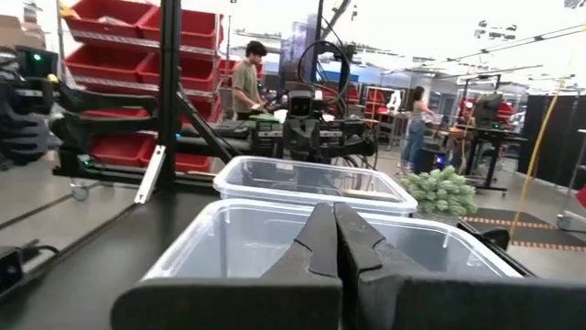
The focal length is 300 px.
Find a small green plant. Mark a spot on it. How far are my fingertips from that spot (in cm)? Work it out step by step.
Where the fingertips would meet: pixel (324, 217), depth ≈ 10.9 cm
Small green plant: pixel (440, 191), depth ≈ 61.0 cm
Forward = object depth - fingertip depth = 61.0 - 10.9 = 50.1 cm
Right of the fingertips ≈ 28.9 cm
Down from the fingertips ≈ 3.1 cm
Distance = √(forward² + right² + down²) = √(50.1² + 28.9² + 3.1²) = 57.9 cm
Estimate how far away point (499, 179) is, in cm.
494.9
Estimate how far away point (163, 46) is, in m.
0.67
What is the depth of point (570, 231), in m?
3.23
